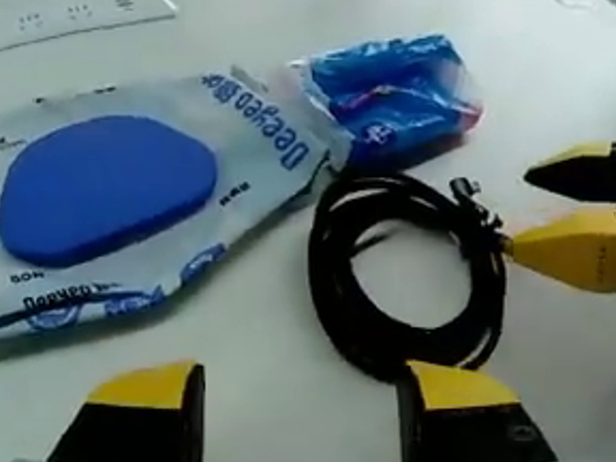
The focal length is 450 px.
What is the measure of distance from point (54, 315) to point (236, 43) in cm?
22.5

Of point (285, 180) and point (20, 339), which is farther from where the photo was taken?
point (285, 180)

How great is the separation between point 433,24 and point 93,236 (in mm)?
348

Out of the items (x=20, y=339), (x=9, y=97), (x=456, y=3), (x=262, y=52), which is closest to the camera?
(x=20, y=339)

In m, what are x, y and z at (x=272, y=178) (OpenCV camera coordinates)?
(-0.017, -0.024, 0.212)

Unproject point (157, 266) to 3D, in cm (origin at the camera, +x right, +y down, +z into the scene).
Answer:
(-6.1, 1.6, 17.7)

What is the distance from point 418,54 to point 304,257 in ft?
0.515

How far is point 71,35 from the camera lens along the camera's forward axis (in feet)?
0.898

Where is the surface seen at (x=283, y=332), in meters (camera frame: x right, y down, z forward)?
(-0.010, 0.041, 0.180)

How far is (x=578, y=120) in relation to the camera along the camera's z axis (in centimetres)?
32.4

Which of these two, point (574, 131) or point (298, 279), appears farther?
point (574, 131)

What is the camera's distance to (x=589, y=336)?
7.81 inches

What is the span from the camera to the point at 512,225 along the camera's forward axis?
0.775ft

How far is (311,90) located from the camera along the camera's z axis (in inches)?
9.35

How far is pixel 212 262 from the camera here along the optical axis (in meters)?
0.186

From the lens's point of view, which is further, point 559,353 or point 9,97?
point 9,97

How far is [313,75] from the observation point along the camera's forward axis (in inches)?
9.36

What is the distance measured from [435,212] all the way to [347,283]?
0.221 feet

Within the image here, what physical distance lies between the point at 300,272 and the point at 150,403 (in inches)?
4.51

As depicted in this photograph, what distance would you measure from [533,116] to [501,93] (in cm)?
3.3

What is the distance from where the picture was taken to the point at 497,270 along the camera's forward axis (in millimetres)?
205

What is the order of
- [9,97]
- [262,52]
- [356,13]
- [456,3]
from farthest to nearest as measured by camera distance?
[456,3] → [356,13] → [262,52] → [9,97]

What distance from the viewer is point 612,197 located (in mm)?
192
